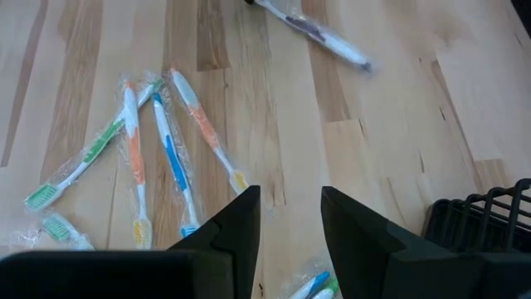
1. how far left or right do the fingers have to go to be in line with the toothbrush at (188,96)
Relative to the jaws, the side-to-side position of the toothbrush at (188,96) is 4 inches left.
